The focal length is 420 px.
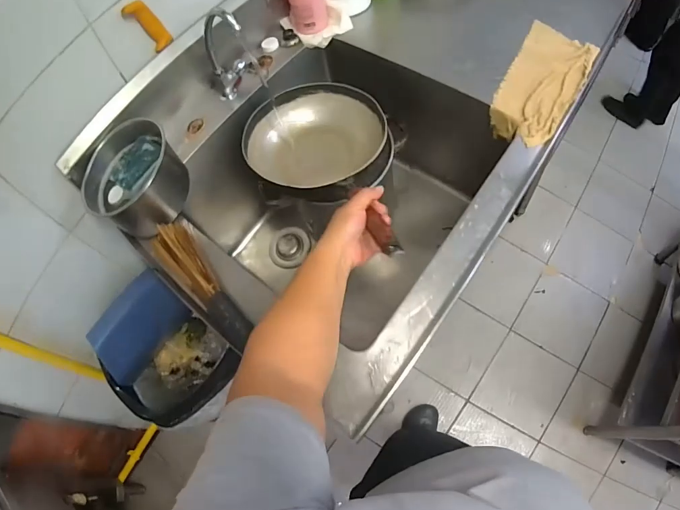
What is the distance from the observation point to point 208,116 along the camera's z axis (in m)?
0.84

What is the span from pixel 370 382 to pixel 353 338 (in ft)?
1.33

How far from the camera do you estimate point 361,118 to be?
0.83 metres

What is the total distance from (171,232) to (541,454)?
1375 millimetres

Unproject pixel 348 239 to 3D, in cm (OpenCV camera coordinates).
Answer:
(1.1, -2.2, 58.0)

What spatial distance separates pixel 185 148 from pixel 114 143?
0.16 meters

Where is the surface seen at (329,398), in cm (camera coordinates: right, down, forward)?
(-2.1, 20.9, 58.4)

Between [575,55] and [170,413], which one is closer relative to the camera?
[575,55]

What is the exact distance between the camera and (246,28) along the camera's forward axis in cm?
83.6

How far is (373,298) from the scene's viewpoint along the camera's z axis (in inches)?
42.49

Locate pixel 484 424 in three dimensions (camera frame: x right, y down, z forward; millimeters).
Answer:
(488, 613, 1327)

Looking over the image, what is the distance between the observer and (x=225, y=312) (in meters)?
0.62

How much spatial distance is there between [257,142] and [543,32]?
70.7 cm

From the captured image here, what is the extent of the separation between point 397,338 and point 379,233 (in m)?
0.16

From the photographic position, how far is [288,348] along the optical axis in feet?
1.35

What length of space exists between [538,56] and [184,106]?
30.89 inches

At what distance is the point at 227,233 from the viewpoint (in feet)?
3.37

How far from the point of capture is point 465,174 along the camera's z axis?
1.04 meters

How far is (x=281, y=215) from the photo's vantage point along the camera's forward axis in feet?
3.50
